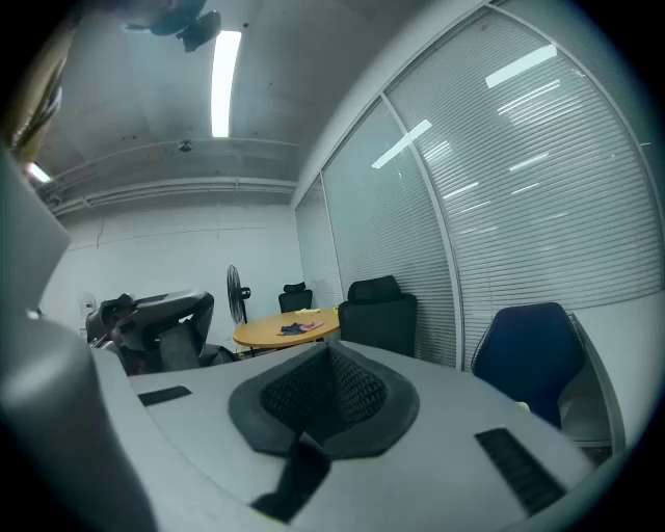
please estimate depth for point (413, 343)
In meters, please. Maybe 0.780 meters.
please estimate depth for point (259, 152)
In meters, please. Maybe 2.189 meters.
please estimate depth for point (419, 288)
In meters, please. Maybe 0.894 meters.
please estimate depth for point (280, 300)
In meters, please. Maybe 2.224 meters.
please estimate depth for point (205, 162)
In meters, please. Maybe 1.948 meters.
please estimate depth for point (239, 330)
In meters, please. Maybe 1.110 meters.
